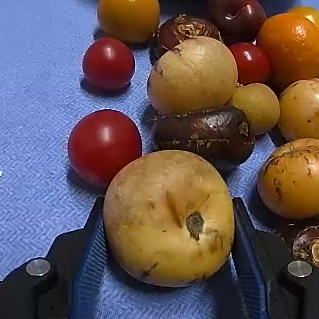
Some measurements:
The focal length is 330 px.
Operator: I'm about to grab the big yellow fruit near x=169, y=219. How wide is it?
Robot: 0.04 meters
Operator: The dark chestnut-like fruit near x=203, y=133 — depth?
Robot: 0.13 meters
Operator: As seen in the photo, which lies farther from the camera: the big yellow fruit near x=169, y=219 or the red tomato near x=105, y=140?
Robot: the red tomato
